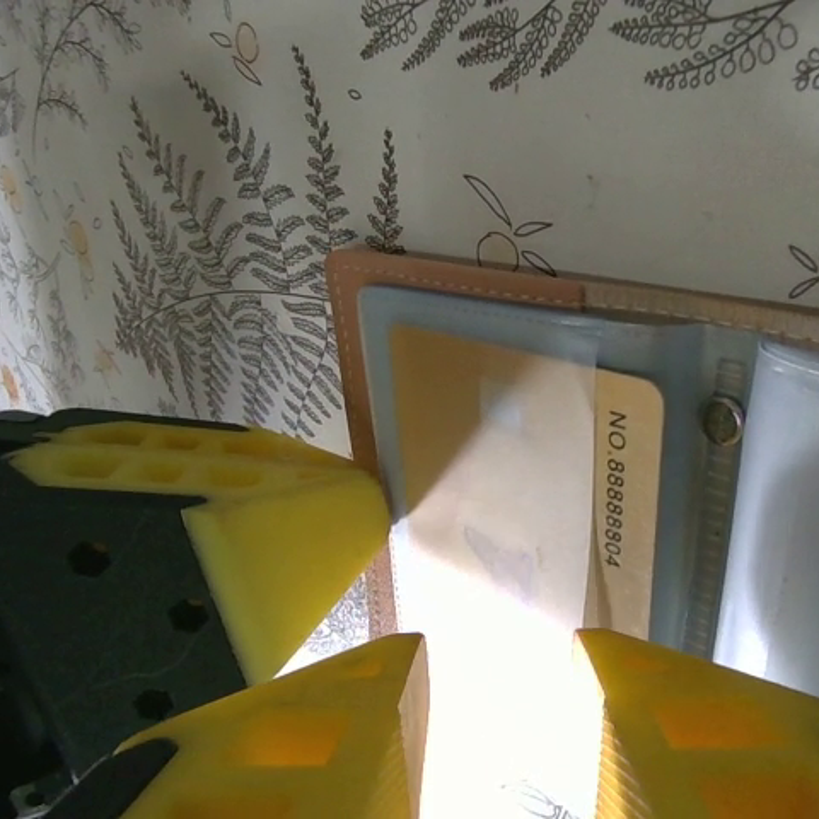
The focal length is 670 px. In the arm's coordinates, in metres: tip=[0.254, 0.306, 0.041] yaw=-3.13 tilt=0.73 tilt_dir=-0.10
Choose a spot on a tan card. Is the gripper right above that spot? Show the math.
Tan card: at (627, 400)
Going straight down, the gripper lands at: (593, 586)
Offset right in the image ≈ 0.005 m
Offset up in the image ≈ 0.034 m
Image right, in the arm's axes = (cos(yaw), sin(yaw)) = (cos(-3.13), sin(-3.13)) = (-1.000, -0.012)
Image up, in the arm's axes = (-sin(yaw), cos(yaw)) = (0.012, -1.000)
Move = offset right × image right + offset up × image up = 0.005 × (-1.000, -0.012) + 0.034 × (0.012, -1.000) = (-0.005, -0.034) m
Goal = tip + move = (0.254, 0.306) + (-0.005, -0.034) = (0.249, 0.272) m
Length of the move = √((-0.005)² + (-0.034)²) = 0.034 m
Lined up (within 0.02 m)? 0.034 ≥ 0.02, so no
